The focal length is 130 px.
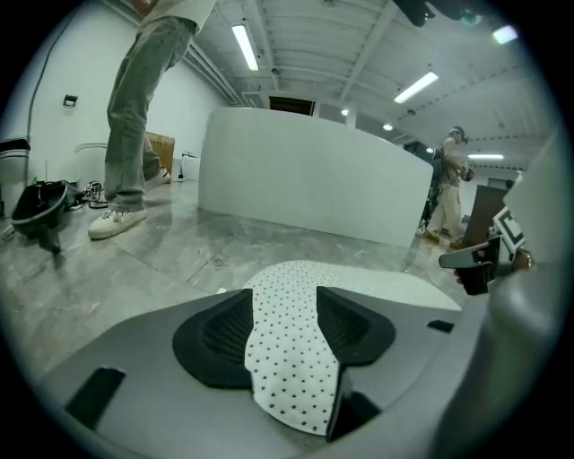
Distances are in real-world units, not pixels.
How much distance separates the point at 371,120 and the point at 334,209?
14.614 ft

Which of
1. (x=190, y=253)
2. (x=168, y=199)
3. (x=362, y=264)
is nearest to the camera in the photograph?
(x=190, y=253)

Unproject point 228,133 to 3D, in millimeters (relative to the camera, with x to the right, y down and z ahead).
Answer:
(-289, -463, 556)

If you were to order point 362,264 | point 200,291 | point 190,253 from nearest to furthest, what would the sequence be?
1. point 200,291
2. point 190,253
3. point 362,264

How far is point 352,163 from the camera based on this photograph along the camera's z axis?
587 mm

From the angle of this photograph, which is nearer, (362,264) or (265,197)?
(362,264)

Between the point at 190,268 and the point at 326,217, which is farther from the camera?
the point at 326,217

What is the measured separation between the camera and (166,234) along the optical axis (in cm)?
35.8

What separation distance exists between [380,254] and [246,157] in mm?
785

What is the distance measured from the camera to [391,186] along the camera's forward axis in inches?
24.06

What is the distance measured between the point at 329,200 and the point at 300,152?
27.0cm

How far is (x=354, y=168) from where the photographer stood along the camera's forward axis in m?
0.594

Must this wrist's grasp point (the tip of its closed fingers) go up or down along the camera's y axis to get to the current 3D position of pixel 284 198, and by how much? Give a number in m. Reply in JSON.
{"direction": "up", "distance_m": 0.193}

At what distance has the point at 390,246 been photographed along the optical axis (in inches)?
27.31

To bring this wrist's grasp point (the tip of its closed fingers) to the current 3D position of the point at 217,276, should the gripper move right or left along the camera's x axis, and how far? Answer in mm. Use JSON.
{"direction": "left", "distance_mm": 157}

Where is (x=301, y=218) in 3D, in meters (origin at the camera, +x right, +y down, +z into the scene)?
(0.075, -0.045, 0.683)

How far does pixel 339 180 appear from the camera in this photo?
616 millimetres

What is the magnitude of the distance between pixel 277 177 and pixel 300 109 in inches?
162.13

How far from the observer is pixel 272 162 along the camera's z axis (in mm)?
600

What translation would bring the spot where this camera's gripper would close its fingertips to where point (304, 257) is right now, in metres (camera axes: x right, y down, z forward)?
(0.047, 0.043, 0.306)

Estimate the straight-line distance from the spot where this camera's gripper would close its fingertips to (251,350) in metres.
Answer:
0.126

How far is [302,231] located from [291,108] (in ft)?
14.134

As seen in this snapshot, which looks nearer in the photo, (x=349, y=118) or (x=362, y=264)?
(x=362, y=264)

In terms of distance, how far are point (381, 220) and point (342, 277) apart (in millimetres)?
536

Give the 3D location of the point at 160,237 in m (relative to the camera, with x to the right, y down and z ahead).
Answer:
(-0.399, 0.032, 0.336)

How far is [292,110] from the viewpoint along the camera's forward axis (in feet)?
10.588

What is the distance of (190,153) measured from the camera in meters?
2.429
